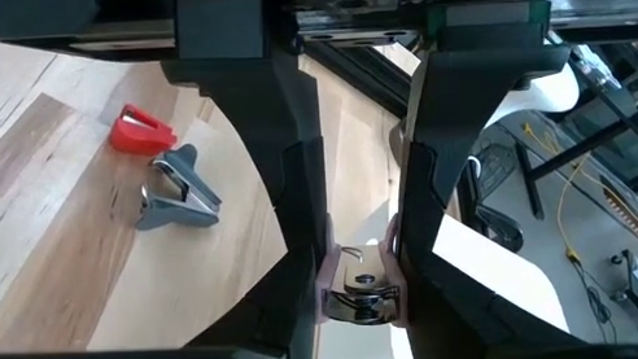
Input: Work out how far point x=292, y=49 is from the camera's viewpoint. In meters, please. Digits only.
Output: 0.112
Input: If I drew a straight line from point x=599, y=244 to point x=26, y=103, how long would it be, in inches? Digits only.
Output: 151.0
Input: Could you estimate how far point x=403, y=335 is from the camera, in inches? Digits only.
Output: 8.9
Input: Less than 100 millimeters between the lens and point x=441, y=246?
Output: nope
